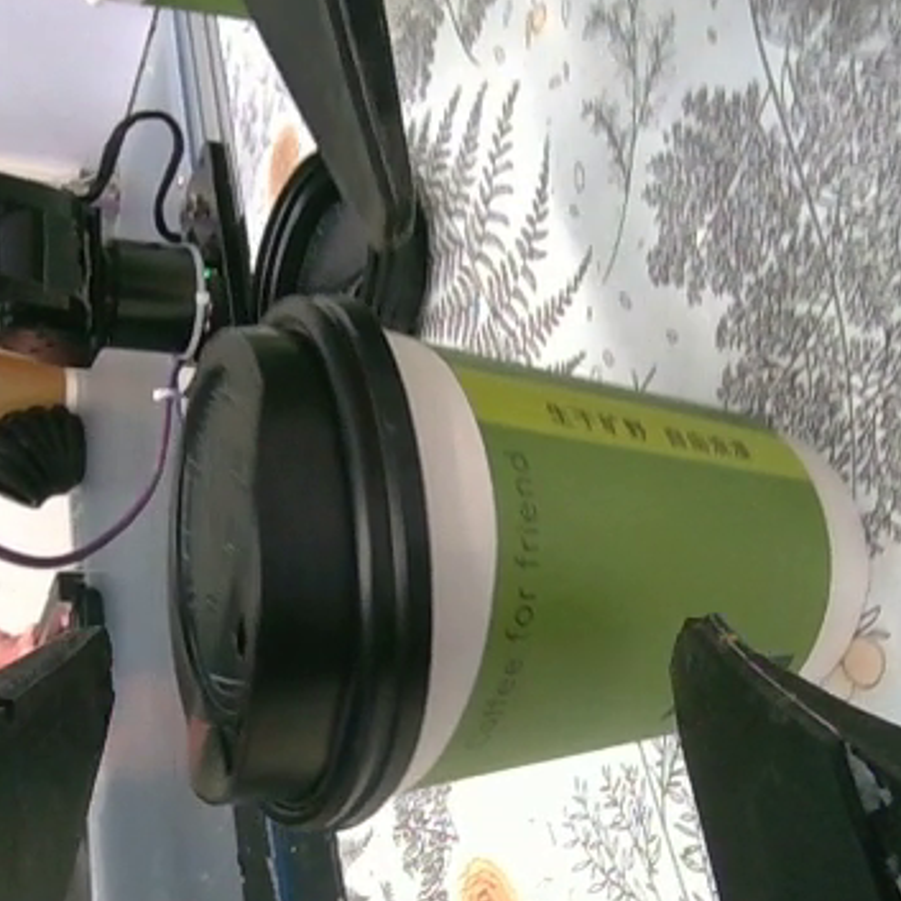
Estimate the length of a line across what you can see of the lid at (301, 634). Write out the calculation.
True span ~ 8.3 cm
Endpoints: (301, 299), (301, 825)
Apparent span = 825 - 299 = 526 px
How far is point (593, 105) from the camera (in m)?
0.275
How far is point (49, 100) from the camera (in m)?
0.804
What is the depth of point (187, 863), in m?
0.616
